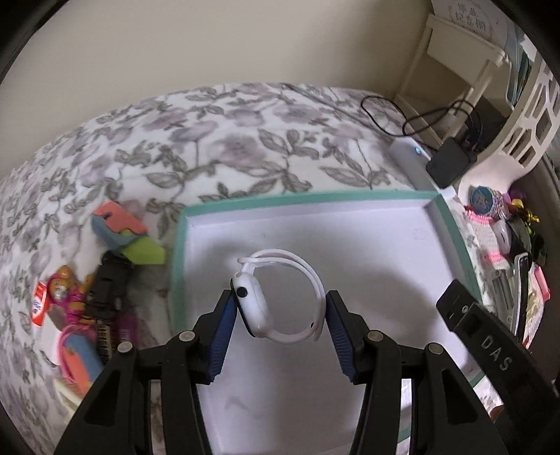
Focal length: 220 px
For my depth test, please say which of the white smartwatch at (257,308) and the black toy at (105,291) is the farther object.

The black toy, by depth.

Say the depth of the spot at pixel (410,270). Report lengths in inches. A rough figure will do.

8 in from the camera.

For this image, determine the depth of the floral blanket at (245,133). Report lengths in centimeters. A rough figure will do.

I'd say 26 cm.

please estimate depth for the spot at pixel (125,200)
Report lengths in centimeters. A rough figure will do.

Roughly 20 cm.

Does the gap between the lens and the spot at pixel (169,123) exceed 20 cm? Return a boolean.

True

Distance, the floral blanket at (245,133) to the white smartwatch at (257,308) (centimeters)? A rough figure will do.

~23 cm

